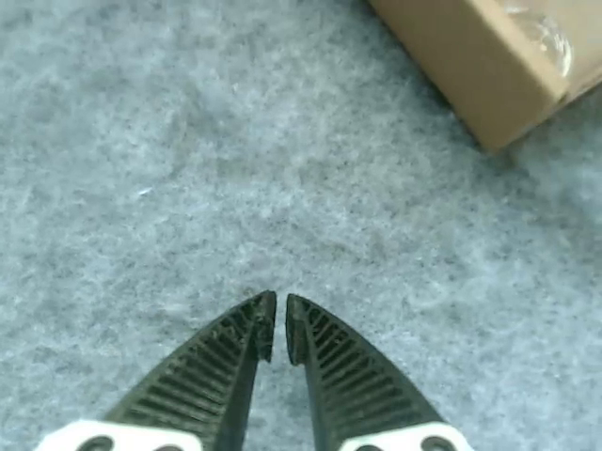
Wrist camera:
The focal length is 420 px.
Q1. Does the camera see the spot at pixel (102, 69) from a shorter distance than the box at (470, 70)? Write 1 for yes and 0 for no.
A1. 0

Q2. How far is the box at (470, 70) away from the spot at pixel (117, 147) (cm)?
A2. 11.5

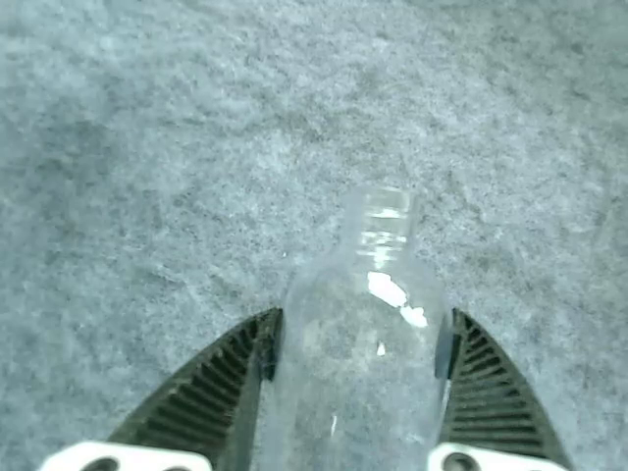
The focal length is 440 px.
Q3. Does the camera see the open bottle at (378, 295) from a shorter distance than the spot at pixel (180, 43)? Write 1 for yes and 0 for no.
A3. 1

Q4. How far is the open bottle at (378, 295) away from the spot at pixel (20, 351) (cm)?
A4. 11.5

